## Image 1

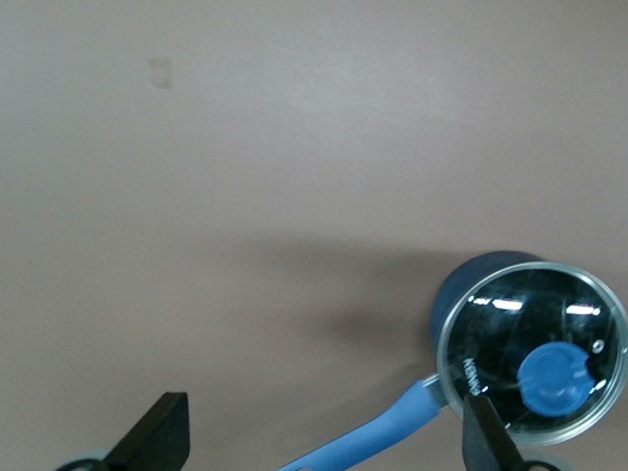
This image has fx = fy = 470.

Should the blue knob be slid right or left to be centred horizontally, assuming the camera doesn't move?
left

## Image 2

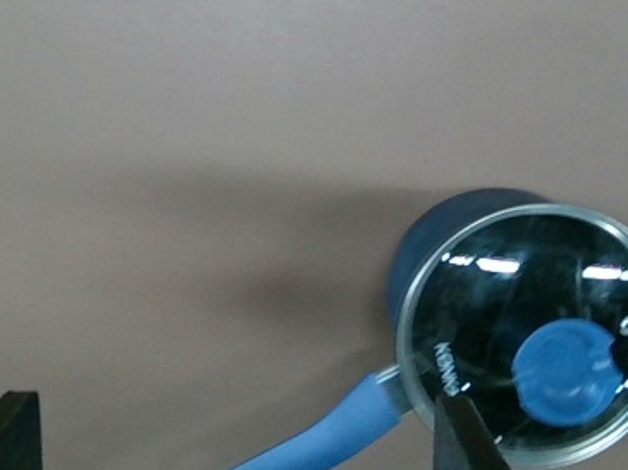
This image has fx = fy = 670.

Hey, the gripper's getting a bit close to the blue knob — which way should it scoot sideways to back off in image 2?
left

